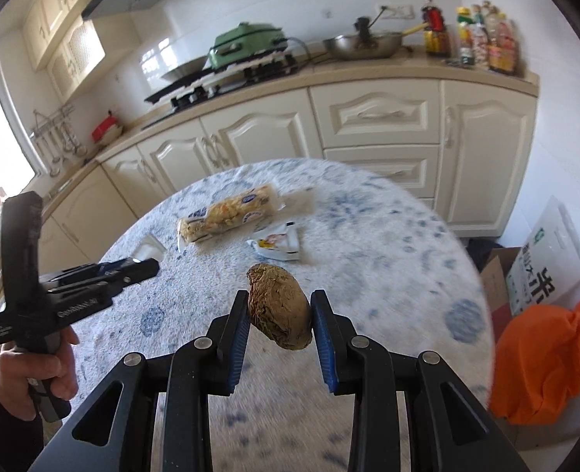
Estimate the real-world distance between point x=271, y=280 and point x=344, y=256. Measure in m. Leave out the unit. 0.127
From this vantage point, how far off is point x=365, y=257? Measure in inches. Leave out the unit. 8.5
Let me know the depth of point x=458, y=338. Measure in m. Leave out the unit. 0.137
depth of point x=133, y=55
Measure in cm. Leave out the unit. 96.5
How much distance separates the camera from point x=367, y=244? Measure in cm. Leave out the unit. 22.5
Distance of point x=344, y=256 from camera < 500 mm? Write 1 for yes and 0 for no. 1
